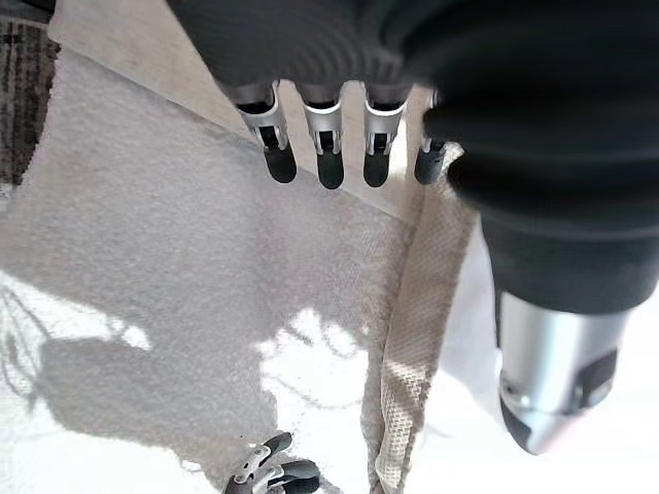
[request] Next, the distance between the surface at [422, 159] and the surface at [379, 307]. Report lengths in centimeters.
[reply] 15.1 cm
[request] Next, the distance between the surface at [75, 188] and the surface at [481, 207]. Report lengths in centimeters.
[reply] 32.9 cm
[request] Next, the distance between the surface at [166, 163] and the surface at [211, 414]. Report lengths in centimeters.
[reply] 22.8 cm
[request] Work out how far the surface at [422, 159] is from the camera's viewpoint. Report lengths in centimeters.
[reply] 17.6 cm
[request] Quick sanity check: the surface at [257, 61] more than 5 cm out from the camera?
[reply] Yes
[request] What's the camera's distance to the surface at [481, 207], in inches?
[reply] 2.7 in
